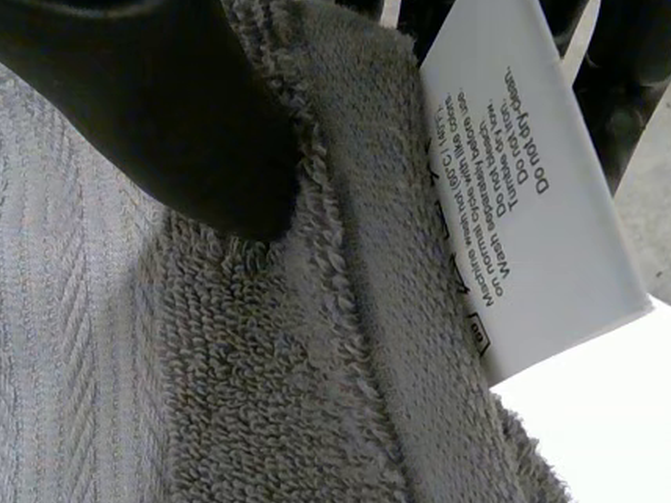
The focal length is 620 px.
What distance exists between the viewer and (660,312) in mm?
479

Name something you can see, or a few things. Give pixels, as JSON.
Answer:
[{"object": "white care label", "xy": [529, 173]}]

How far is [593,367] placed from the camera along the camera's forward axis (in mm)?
400

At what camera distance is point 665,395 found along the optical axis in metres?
0.398

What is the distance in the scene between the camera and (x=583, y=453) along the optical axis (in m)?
0.333

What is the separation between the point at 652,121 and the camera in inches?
18.71
